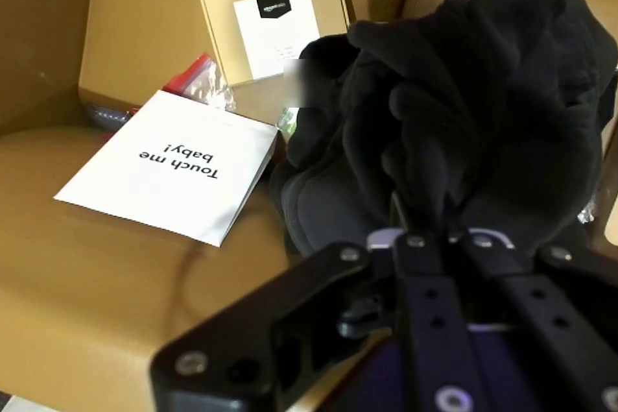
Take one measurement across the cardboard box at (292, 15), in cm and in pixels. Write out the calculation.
Physical size ≈ 23.3 cm
Endpoints: (210, 37), (344, 2)
Apparent size = √((344 - 210)² + (37 - 2)²) = 138 px
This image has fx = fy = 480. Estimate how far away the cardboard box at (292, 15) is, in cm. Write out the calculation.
Depth = focal length · physical size / apparent size = 480 · 23.3 / 138 = 81.0 cm
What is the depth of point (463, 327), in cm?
8.9
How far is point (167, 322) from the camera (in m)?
0.561
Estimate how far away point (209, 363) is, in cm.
8.5
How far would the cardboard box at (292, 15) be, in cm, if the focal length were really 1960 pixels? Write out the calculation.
Depth = focal length · physical size / apparent size = 1960 · 23.3 / 138 = 330.9 cm
